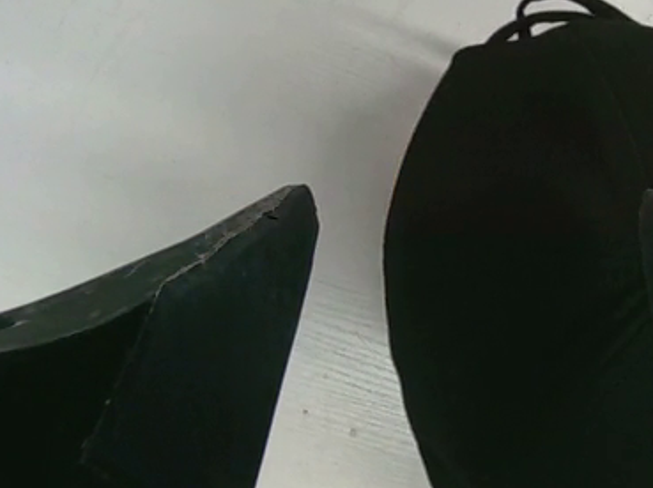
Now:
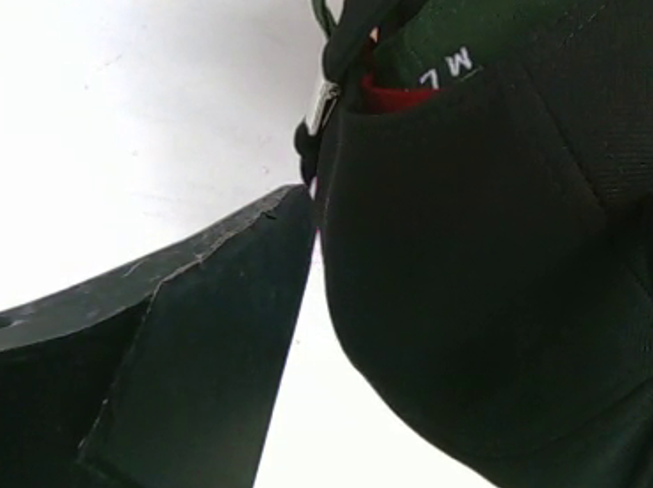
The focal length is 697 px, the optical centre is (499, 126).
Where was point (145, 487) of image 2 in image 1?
on the gripper
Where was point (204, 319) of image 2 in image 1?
on the gripper
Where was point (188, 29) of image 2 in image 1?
[263, 126]
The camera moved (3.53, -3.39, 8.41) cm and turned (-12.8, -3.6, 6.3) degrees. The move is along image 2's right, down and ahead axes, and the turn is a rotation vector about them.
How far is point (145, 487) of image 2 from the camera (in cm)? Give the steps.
Match in image 1: it moves with the camera, so can't triangulate
Depth by eye ~ 8.2 cm
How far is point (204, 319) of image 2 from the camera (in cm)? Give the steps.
Match in image 1: it moves with the camera, so can't triangulate
Depth by eye ~ 9.7 cm
